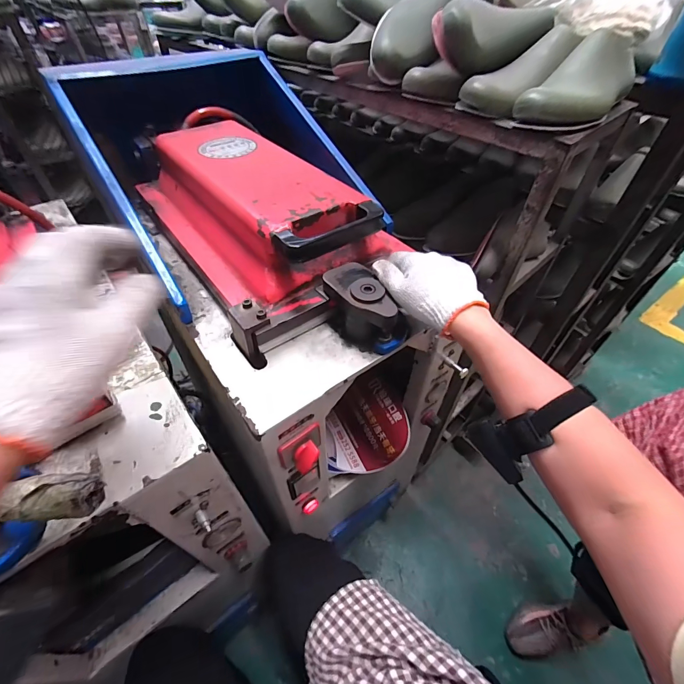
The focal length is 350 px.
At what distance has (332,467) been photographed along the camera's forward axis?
27.33 inches

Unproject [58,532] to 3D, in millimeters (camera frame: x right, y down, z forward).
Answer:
(-257, 173, 321)

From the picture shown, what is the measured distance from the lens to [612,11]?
21.21 inches

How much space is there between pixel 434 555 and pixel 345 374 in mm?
936

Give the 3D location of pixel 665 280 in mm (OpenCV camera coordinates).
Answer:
(1929, -367, 2101)

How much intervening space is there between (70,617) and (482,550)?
40.70 inches

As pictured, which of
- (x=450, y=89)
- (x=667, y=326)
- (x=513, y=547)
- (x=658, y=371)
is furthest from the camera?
(x=667, y=326)

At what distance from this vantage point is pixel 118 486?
13.73 inches

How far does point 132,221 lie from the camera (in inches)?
20.19

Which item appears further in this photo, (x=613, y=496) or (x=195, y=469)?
(x=195, y=469)

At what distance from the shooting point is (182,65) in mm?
662

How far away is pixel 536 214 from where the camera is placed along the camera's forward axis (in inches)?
20.35

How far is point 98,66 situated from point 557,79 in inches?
28.93

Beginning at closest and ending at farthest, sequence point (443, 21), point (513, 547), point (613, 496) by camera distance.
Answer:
point (613, 496), point (443, 21), point (513, 547)

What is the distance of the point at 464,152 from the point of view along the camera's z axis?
2.840 feet

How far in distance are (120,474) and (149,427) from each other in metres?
0.05

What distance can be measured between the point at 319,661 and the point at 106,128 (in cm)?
96.1

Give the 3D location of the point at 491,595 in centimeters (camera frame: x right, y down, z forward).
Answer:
(43.3, 73.7, 102.5)

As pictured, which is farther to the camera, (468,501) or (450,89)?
(468,501)

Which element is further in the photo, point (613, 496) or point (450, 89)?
point (450, 89)

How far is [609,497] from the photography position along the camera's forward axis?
295mm

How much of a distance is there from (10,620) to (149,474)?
173 mm

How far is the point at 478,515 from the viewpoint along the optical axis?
1.13 m
